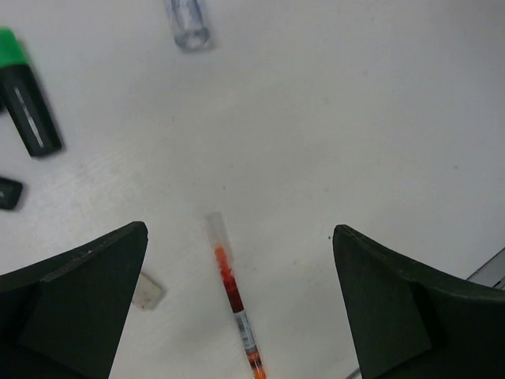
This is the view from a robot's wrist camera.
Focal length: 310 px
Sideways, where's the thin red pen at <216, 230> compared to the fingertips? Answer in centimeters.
left: 2.2 centimeters

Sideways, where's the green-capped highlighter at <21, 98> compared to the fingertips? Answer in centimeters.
left: 17.1 centimeters

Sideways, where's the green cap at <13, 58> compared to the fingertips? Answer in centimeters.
left: 17.9 centimeters

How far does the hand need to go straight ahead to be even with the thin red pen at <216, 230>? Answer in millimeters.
59 millimeters

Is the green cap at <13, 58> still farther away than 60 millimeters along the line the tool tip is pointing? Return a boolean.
true

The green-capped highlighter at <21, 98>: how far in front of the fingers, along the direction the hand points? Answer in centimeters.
12.3 centimeters

